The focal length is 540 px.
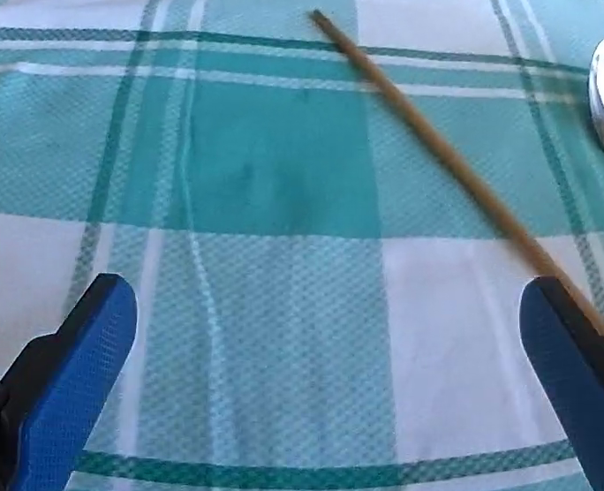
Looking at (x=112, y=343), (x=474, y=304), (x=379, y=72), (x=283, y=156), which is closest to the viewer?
(x=112, y=343)

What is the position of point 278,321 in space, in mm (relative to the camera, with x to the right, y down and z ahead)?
(-7, 23, 166)

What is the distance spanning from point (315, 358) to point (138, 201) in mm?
79

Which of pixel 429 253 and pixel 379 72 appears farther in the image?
pixel 379 72

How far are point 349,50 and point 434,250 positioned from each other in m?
0.100

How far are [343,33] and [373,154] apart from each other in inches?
2.64

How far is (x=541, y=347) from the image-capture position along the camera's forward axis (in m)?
0.104

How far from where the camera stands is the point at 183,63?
0.216m

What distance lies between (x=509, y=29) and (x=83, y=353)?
0.251 m

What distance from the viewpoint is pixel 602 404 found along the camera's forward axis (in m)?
0.077

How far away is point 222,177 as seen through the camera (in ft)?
0.622

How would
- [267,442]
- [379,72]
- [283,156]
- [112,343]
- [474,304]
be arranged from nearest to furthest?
[112,343] < [267,442] < [474,304] < [283,156] < [379,72]

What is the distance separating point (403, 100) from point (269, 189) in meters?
0.069

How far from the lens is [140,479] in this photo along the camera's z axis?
13.8cm

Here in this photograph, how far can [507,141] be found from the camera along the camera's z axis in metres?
0.212

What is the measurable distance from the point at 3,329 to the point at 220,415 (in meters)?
0.072

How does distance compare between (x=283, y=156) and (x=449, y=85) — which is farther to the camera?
(x=449, y=85)

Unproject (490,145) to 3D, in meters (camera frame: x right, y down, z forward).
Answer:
(0.076, -0.039, 0.209)

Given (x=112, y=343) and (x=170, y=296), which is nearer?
(x=112, y=343)

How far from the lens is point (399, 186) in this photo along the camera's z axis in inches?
7.70

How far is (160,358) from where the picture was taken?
156 millimetres

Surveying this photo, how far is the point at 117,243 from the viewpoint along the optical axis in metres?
0.172

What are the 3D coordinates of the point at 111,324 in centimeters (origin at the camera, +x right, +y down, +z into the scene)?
(-4.0, 1.8, 11.0)
